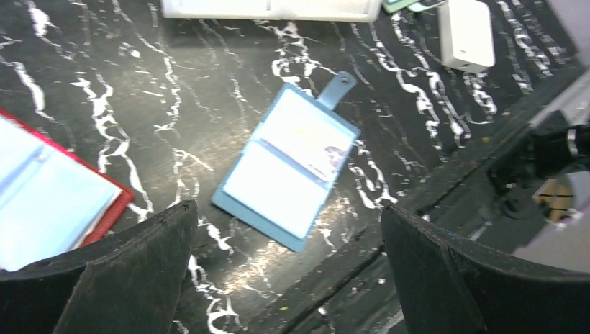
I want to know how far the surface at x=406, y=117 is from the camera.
40.3 cm.
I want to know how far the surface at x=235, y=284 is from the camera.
29.7 cm.
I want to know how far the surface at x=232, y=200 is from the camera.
30.1 cm.
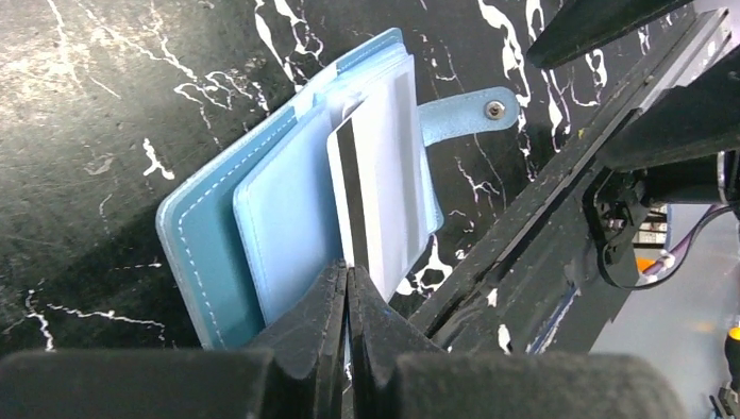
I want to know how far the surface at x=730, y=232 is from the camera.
59.8 cm.
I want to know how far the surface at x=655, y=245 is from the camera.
44.1 cm.
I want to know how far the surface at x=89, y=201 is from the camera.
14.5 cm.
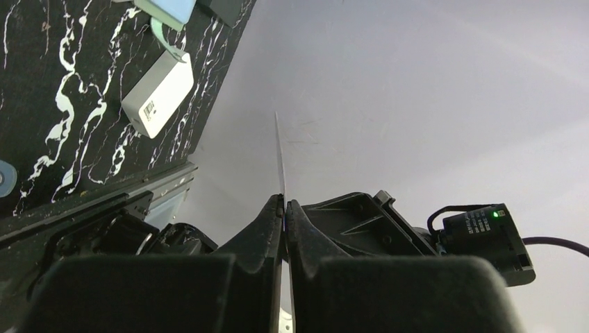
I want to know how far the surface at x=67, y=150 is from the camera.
28.2 cm.
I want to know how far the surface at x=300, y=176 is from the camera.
67.1 cm.
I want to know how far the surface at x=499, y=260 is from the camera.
23.9 cm.
